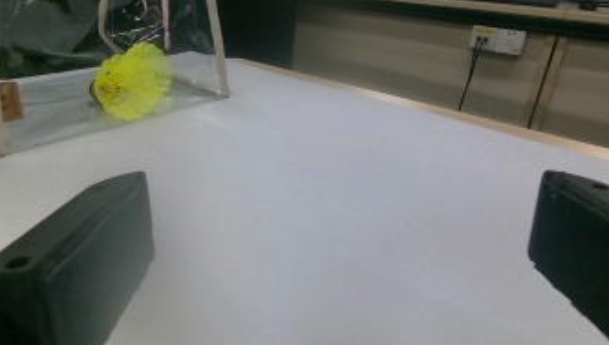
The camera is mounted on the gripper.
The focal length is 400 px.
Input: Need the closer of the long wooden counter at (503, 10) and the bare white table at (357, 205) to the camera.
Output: The bare white table.
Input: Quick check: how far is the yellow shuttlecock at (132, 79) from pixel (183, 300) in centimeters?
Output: Approx. 29.5 centimetres.
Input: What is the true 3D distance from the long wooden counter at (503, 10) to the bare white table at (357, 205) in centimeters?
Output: Approx. 106.0 centimetres.
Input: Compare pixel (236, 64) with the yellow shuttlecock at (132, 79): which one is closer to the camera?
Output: The yellow shuttlecock at (132, 79).
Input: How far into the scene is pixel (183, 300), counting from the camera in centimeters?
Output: Approx. 19.7 centimetres.
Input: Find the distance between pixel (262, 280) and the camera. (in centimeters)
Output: Approx. 21.2 centimetres.
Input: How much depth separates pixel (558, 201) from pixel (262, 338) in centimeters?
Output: Approx. 10.2 centimetres.
